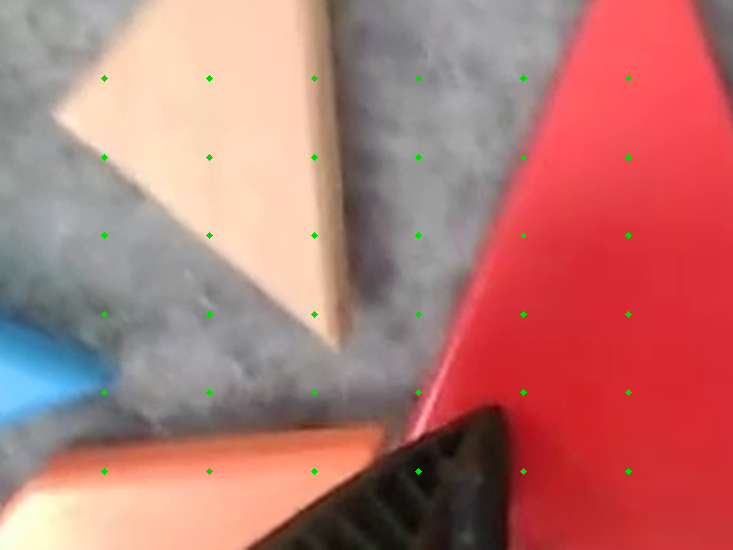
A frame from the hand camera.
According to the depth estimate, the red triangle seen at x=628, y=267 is 116 mm from the camera.
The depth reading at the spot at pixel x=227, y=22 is 113 mm.
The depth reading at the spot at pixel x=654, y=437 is 122 mm.
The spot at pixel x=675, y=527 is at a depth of 125 mm.
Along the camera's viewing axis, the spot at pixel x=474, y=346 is 121 mm out.
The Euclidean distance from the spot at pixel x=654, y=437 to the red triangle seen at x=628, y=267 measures 19 mm.
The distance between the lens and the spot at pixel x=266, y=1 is 112 mm.
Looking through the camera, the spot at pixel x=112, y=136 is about 117 mm away.
